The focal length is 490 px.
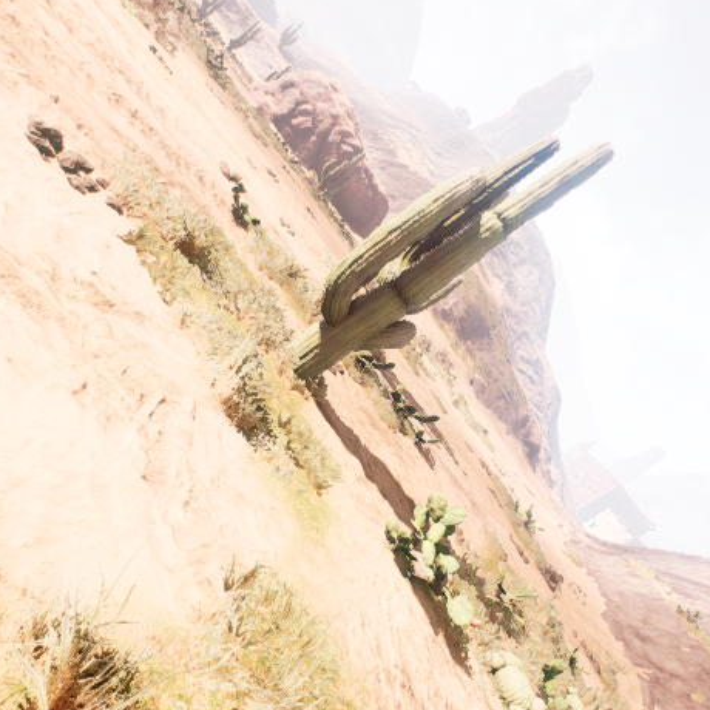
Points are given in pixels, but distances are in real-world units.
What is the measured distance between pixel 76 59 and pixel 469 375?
34.8m

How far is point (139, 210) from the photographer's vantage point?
12.7ft

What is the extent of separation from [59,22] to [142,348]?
4559mm

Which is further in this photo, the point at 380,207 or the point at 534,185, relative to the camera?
the point at 380,207

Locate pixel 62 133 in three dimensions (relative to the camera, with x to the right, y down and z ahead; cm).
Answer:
(-204, -155, 354)

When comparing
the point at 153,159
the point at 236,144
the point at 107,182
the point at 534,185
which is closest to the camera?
the point at 107,182

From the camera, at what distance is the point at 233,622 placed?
184 cm

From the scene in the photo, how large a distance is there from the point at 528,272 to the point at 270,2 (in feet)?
186

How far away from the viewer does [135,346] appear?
8.75 feet

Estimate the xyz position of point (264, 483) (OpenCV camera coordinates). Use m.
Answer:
(-0.52, 0.75, 2.86)

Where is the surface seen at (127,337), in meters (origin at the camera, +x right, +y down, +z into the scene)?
(-1.20, -0.09, 2.64)

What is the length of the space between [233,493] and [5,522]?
3.82 ft

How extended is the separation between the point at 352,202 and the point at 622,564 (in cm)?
2524

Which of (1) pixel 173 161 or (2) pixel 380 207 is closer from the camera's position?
(1) pixel 173 161

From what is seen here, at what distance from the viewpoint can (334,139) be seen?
31.2 metres

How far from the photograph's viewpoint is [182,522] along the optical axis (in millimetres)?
2092

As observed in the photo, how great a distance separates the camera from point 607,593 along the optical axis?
17.0 metres

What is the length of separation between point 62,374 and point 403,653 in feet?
8.31

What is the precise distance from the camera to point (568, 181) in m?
4.40

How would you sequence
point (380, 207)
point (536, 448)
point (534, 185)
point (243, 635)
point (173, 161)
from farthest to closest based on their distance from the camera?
point (536, 448), point (380, 207), point (173, 161), point (534, 185), point (243, 635)

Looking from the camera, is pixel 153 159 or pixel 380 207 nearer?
pixel 153 159

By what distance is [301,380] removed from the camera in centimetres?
475

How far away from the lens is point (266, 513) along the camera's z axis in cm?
272
